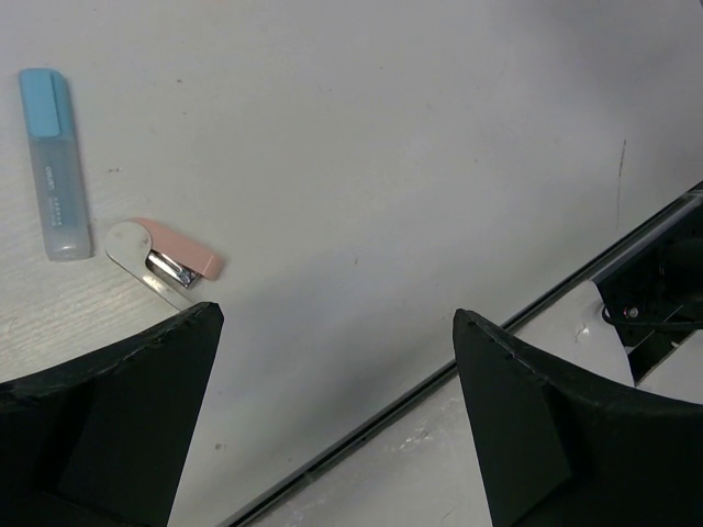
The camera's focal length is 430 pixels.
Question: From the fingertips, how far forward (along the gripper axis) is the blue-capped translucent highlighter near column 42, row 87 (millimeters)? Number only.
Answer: 160

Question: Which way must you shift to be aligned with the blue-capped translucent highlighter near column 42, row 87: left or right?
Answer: left

